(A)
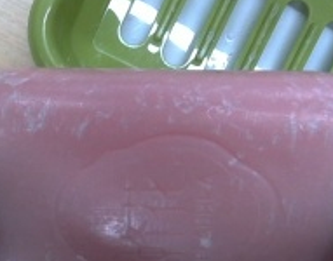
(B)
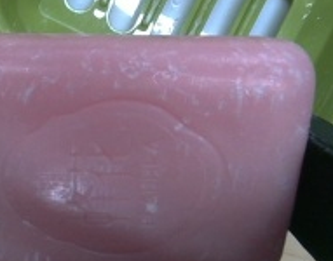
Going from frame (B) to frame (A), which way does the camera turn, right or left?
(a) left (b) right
a
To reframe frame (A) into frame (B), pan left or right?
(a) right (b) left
a
